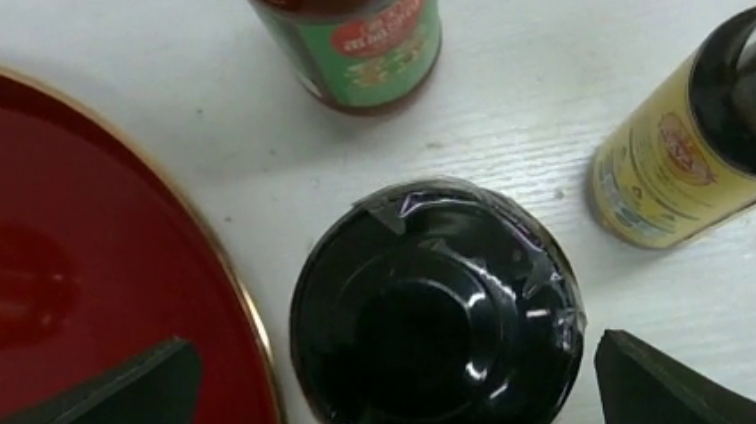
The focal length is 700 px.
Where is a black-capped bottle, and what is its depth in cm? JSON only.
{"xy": [434, 321], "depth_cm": 11.5}
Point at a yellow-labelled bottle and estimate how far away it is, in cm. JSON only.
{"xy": [737, 113], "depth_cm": 13.4}
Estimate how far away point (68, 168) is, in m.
0.249
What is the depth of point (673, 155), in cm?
15.9
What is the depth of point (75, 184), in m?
0.249
